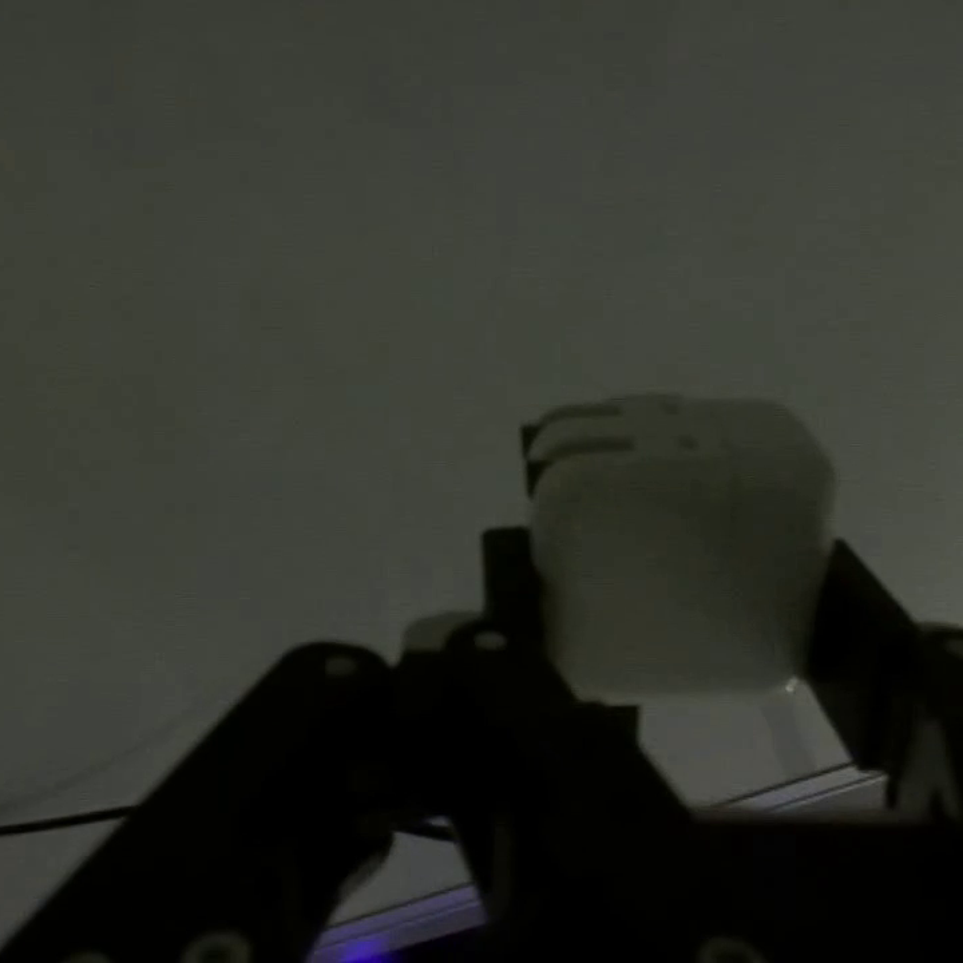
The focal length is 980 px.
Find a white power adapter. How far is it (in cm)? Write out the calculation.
Pixel: (684, 496)
Opposite edges: (533, 553), (829, 538)
Span in the image = sqrt((829 - 533)^2 + (553 - 538)^2) = 296 px
Real span: about 4.4 cm
Distance from the camera = focal length * real span / span in the image = 980 * 4.4 / 296 = 14.6 cm
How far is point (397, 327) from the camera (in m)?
0.25
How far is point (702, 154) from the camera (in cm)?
22.7
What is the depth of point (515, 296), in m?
0.24
